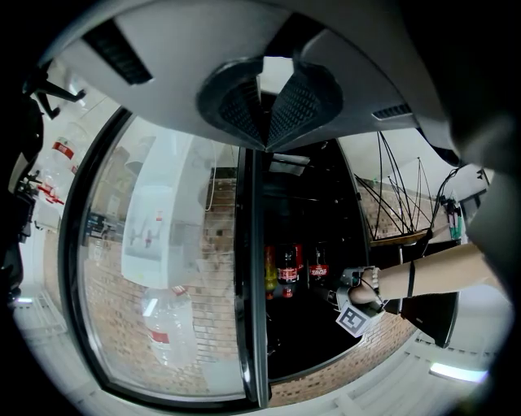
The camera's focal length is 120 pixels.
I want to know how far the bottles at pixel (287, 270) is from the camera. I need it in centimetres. 33.7 cm
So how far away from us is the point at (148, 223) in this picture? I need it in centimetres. 45.8 cm
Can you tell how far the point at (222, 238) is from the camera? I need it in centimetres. 100.1 cm
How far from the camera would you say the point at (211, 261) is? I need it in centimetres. 91.8 cm
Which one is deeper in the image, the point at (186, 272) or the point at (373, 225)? The point at (373, 225)
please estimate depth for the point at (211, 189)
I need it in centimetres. 107.4 cm
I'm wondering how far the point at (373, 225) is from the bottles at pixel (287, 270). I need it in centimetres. 151.3 cm
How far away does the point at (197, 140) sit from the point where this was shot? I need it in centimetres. 70.4 cm
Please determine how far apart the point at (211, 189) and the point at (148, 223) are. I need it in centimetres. 67.3 cm
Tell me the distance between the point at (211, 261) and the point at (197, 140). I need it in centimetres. 91.0 cm
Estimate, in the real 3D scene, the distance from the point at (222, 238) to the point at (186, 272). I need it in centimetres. 45.3 cm
